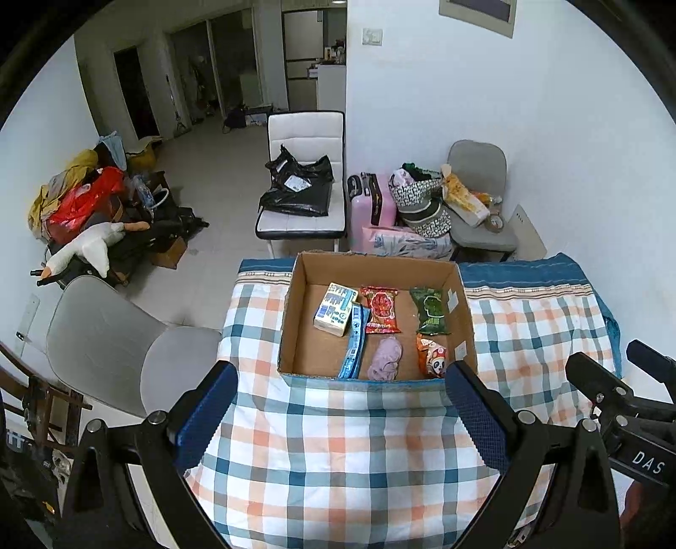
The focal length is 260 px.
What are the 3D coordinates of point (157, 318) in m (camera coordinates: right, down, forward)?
(-1.170, 0.201, 1.367)

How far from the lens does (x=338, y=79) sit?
1837 millimetres

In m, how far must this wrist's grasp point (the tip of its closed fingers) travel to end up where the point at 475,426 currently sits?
0.076

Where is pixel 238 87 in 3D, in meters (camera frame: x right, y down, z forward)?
(-1.665, -3.281, 3.077)

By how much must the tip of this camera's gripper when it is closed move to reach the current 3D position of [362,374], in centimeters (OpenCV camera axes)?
(4.6, 13.9, 36.4)

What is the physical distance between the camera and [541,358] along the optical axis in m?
0.491

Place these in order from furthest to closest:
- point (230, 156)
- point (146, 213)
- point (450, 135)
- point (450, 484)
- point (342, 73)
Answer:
point (230, 156), point (342, 73), point (146, 213), point (450, 135), point (450, 484)

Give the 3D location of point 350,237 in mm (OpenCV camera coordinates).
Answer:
(59, -274, 1433)

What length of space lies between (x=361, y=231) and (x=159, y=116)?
4.399m

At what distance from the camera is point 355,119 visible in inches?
44.79

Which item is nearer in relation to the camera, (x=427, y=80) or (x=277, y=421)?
(x=277, y=421)

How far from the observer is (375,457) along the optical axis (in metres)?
0.391

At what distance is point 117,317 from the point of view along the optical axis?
0.661 metres

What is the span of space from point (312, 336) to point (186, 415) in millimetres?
474

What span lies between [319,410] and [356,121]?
1299 mm

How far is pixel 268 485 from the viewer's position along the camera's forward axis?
1.159 ft

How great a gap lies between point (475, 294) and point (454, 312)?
0.142 meters

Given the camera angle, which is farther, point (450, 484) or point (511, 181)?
point (511, 181)

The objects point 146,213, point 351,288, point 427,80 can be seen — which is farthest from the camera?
point 146,213

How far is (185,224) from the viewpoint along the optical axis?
5.245ft

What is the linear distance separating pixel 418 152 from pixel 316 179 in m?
0.585

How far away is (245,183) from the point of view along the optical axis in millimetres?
2177

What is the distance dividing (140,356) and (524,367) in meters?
1.244

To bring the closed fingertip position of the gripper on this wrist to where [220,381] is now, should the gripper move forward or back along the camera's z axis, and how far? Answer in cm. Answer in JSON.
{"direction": "back", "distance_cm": 3.9}

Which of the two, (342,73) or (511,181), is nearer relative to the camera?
(511,181)

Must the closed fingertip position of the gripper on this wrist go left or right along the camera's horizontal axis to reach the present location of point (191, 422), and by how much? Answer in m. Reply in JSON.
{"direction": "left", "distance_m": 0.048}

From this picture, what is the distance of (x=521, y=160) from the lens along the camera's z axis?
1065 millimetres
